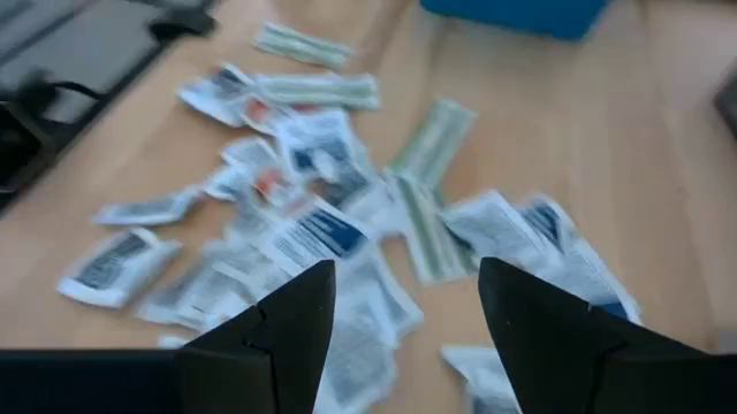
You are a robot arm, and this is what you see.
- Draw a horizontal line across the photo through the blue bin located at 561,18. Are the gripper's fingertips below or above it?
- below
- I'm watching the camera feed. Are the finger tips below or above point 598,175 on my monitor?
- below
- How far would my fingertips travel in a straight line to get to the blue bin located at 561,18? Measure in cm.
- roughly 34.5 centimeters
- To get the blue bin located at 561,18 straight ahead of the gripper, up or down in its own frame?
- up
